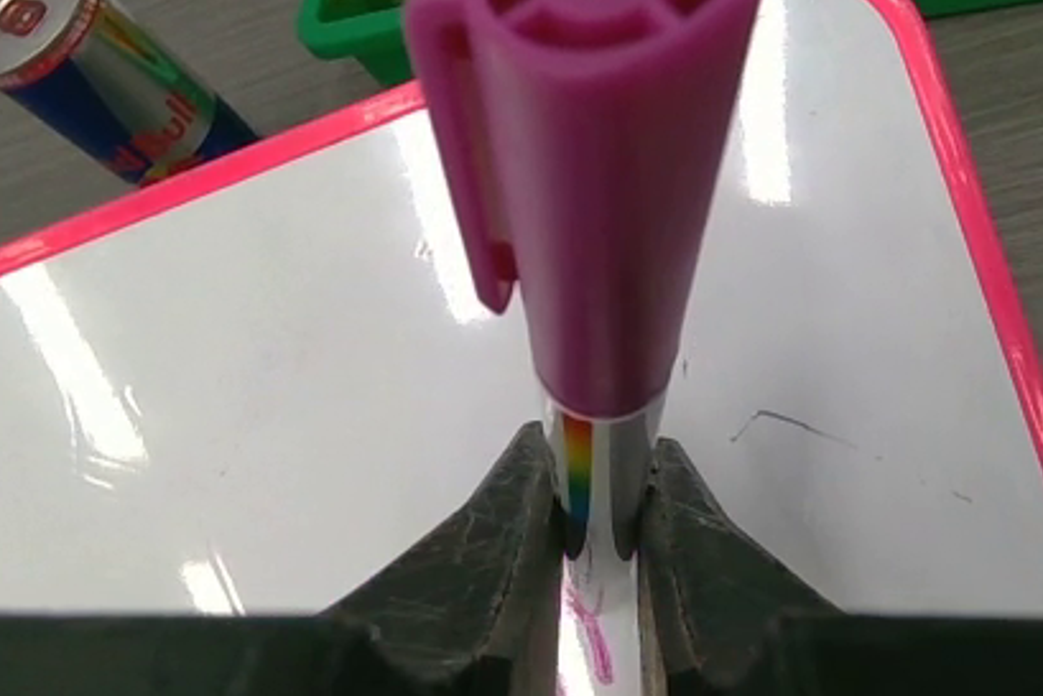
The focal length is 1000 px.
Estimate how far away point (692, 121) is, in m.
0.05
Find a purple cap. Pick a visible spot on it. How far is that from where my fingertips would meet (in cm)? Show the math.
Where the fingertips would meet: pixel (599, 459), depth ~ 14.9 cm
Purple cap: pixel (577, 19), depth ~ 4.4 cm
Forward = object depth - fingertip depth = 4.4 - 14.9 = -10.5 cm
Right of the fingertips ~ 0.1 cm
Down from the fingertips ~ -3.2 cm
Straight-line distance = sqrt(forward**2 + right**2 + down**2) = sqrt((-10.5)**2 + 0.1**2 + (-3.2)**2) = 11.0 cm
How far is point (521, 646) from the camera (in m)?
0.08
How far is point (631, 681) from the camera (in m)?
0.19
